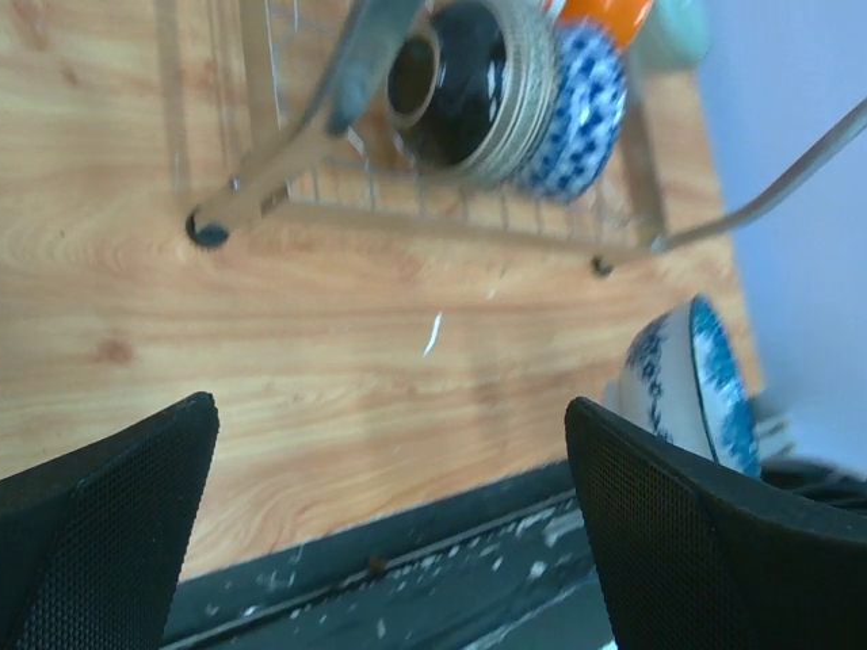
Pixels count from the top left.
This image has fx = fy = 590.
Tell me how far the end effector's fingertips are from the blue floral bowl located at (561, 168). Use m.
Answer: 0.263
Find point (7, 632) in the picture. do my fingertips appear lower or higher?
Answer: higher
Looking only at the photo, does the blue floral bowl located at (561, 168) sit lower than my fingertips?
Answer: no
